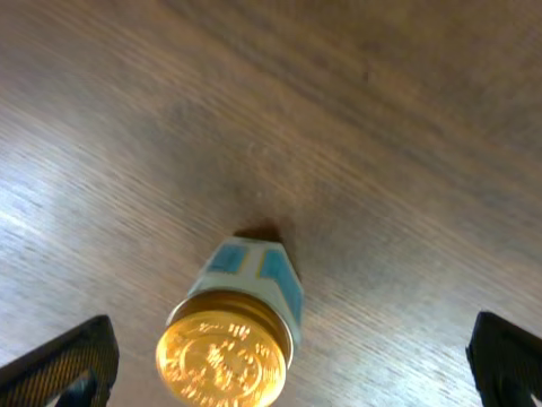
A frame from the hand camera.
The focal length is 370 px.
(1) Report the depth value at point <403, 248>.
[a] 146 mm [b] 95 mm
Solution: a
(2) What's the camera's distance to point <298, 390>?
[a] 173 mm [b] 245 mm
Solution: a
(3) How far back from the lens is point <402, 26>?
[a] 182 mm [b] 84 mm [c] 266 mm [d] 124 mm
Solution: d
(4) Depth estimate for point <14, 297>, please.
[a] 394 mm [b] 180 mm
Solution: b
